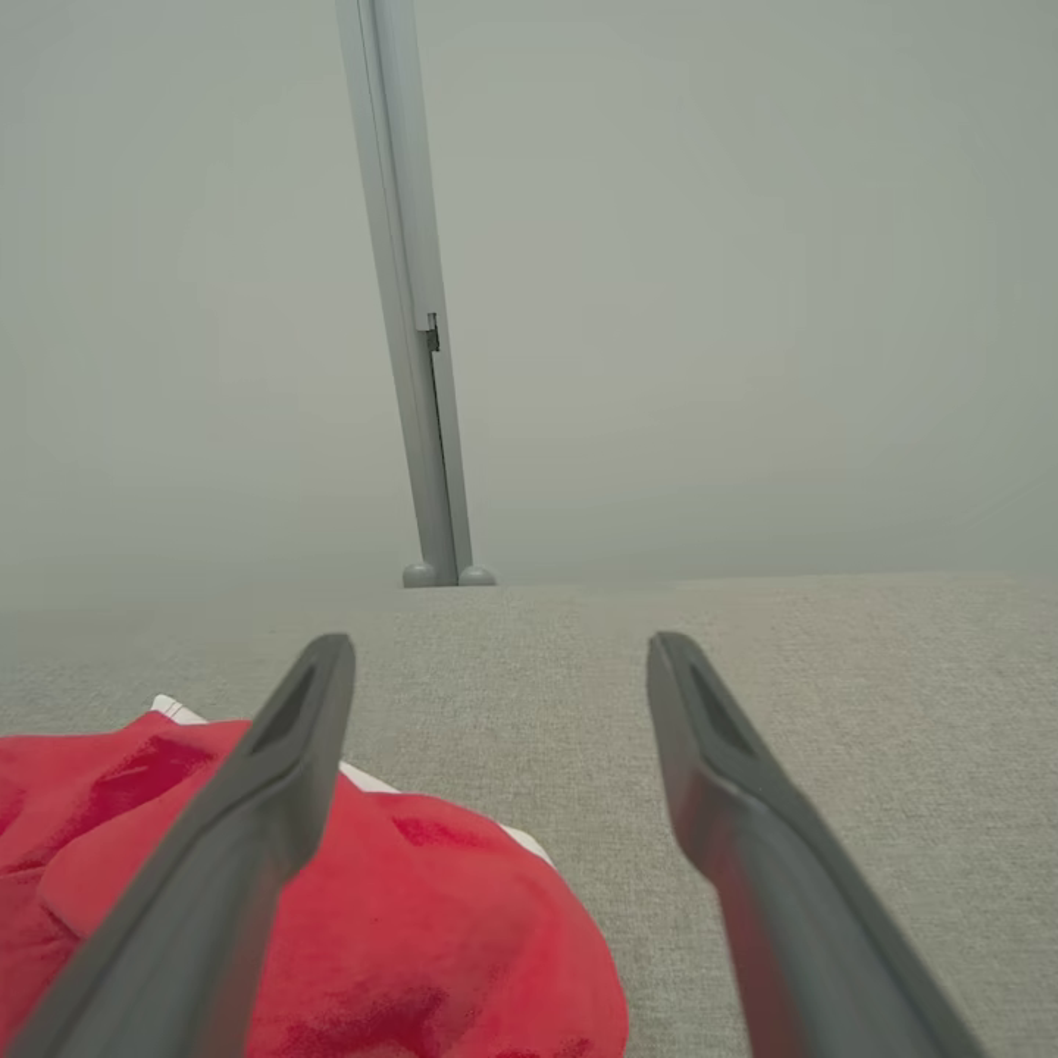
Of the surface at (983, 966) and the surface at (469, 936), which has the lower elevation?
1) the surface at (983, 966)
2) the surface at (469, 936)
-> 1
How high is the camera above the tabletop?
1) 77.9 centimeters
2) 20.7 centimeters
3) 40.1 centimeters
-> 2
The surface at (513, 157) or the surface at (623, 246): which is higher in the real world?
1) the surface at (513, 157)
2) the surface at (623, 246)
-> 1
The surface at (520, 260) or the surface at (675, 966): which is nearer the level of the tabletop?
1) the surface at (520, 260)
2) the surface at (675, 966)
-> 2
